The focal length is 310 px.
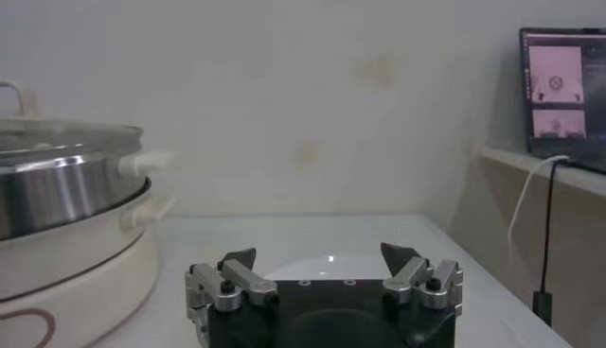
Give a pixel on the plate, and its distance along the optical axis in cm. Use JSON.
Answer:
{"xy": [331, 265], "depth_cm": 48.2}

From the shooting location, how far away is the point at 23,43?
592mm

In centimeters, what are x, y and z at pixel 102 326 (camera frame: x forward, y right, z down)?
(34.9, -22.9, 16.6)

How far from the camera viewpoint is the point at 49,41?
594 millimetres

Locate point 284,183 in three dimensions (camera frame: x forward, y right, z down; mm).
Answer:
(695, -47, 9)

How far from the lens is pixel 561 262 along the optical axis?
74.8 centimetres

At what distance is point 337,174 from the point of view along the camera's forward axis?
2.287 feet

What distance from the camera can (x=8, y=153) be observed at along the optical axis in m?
0.262

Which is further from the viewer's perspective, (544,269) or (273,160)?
(273,160)

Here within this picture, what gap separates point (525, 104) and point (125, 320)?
0.762 m

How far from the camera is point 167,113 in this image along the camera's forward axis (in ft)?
2.097

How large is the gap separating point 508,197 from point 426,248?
32.3 centimetres

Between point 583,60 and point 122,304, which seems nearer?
point 122,304

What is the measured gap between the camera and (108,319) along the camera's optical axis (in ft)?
1.157

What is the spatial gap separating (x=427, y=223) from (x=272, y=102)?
418mm

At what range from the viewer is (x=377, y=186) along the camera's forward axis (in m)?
0.710

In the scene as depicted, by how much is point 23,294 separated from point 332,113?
21.66 inches

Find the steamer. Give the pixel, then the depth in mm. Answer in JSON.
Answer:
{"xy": [56, 179], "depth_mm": 282}

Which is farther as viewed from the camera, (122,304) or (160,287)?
(160,287)
